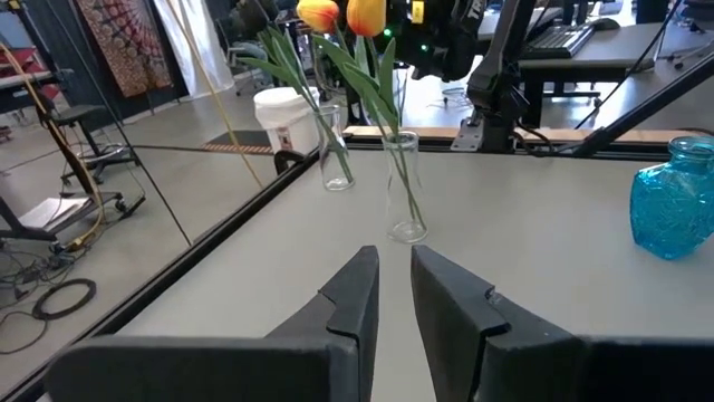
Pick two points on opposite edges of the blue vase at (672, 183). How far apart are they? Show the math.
True size: about 12.8 cm
Endpoints: (672, 141), (672, 258)
Size in the image = 258 - 141 = 117 px
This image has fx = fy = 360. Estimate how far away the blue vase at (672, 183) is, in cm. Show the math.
Depth = focal length * true size / size in the image = 360 * 12.8 / 117 = 39.4 cm
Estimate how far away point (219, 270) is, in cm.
49.5
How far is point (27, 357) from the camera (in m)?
1.518
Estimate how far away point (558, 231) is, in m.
0.461
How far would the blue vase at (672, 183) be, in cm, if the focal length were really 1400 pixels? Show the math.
Depth = focal length * true size / size in the image = 1400 * 12.8 / 117 = 153.2 cm
